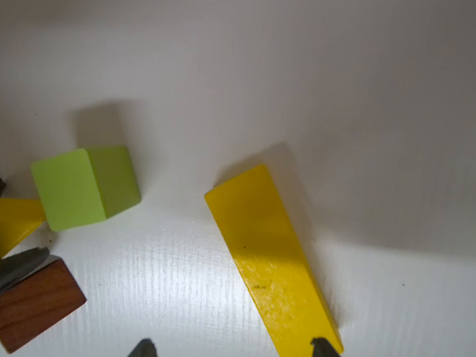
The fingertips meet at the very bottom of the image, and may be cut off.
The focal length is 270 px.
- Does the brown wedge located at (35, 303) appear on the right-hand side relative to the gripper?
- no
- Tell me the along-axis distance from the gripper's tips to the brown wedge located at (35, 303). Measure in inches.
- 1.9 inches
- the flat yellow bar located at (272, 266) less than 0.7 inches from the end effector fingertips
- no
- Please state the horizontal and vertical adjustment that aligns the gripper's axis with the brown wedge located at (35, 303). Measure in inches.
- left by 4.3 inches; down by 1.1 inches
